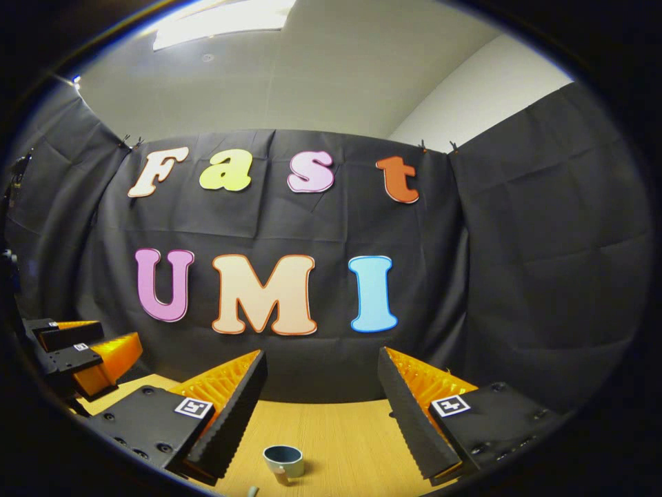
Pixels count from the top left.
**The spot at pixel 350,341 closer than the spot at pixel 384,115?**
Yes

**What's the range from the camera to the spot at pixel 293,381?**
About 63.0 cm

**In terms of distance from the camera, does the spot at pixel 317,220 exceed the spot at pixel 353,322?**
Yes

